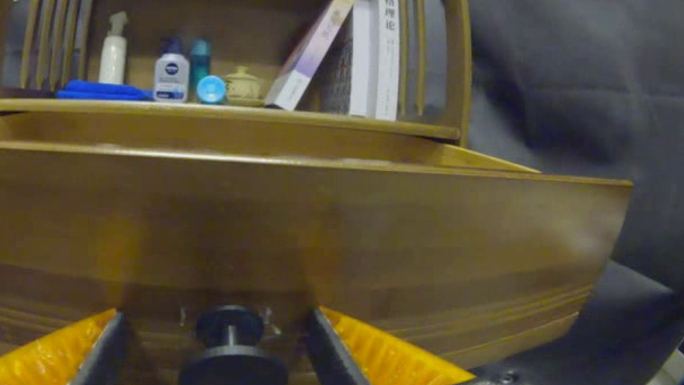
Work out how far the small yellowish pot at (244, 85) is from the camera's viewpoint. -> 56.8 cm.
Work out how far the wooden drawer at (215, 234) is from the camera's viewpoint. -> 11.7 cm.
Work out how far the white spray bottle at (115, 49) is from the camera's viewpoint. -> 49.6 cm.
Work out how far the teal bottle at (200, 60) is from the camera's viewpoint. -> 57.5 cm.
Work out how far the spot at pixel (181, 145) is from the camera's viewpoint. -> 31.8 cm.
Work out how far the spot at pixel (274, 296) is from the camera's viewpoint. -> 13.3 cm.
